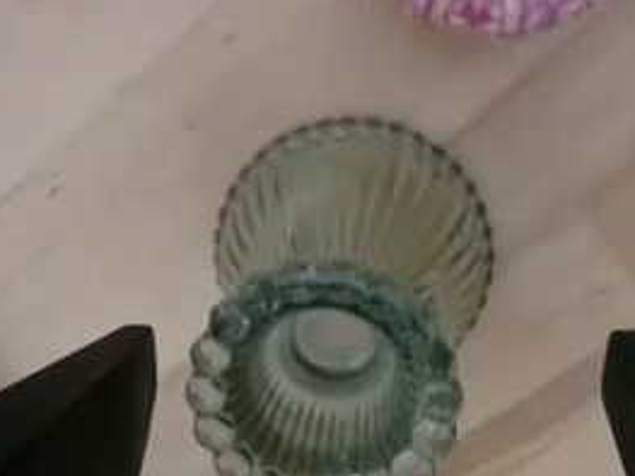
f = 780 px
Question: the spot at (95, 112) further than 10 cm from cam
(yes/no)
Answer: Yes.

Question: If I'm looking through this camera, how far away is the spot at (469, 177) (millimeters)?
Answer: 191 mm.

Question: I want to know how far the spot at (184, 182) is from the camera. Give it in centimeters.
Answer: 19.6 cm.

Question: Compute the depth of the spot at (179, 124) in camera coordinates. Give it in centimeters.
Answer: 19.2 cm.

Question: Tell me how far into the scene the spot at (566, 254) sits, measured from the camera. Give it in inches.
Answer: 7.6 in.

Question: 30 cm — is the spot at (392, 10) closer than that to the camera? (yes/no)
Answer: Yes.

